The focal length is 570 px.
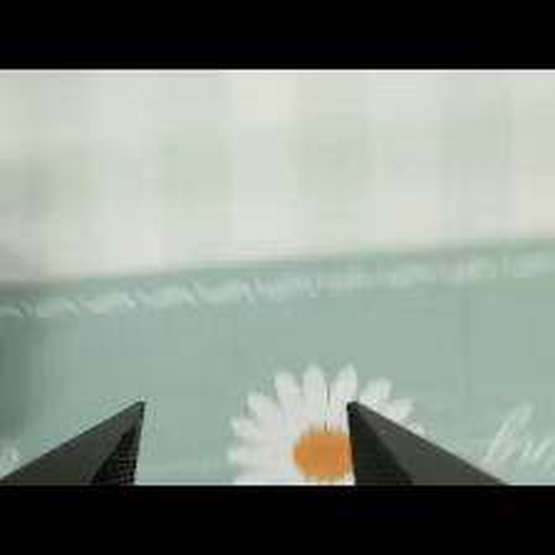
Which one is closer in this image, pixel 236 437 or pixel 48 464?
pixel 48 464

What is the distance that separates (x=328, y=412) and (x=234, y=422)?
0.202 feet

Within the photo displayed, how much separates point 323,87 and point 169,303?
6.32 inches

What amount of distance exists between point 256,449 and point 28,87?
0.27 metres

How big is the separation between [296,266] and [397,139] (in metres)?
0.10

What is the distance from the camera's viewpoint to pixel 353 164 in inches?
13.48

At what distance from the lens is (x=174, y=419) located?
374mm

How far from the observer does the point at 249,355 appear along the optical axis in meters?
0.36

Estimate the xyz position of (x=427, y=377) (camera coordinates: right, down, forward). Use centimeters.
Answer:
(11.9, 4.4, 36.2)

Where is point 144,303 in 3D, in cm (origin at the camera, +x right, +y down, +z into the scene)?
(-6.1, -0.3, 36.1)

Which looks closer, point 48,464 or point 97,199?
point 48,464

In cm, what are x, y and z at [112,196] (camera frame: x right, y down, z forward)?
(-8.0, -6.9, 35.3)

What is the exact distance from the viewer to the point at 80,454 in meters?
0.15

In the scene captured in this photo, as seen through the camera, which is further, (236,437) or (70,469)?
(236,437)

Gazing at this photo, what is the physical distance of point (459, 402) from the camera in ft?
1.19

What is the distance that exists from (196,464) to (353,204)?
196 mm

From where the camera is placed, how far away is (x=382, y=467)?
16.2 cm

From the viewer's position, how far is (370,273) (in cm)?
35.1

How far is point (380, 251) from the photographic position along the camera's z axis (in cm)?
35.0

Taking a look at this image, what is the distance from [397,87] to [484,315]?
14.8cm

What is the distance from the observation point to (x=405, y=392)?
1.193 feet
